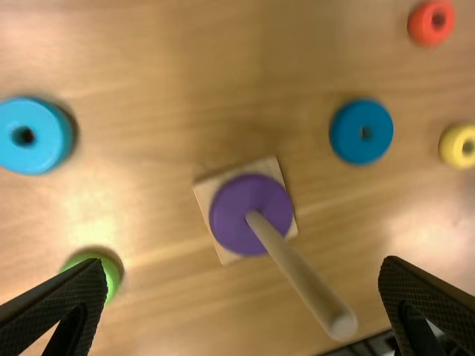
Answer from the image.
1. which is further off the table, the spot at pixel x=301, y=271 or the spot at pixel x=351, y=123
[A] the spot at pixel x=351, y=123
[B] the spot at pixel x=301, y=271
B
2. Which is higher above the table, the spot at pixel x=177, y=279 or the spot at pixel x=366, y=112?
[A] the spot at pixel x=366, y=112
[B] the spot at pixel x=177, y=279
A
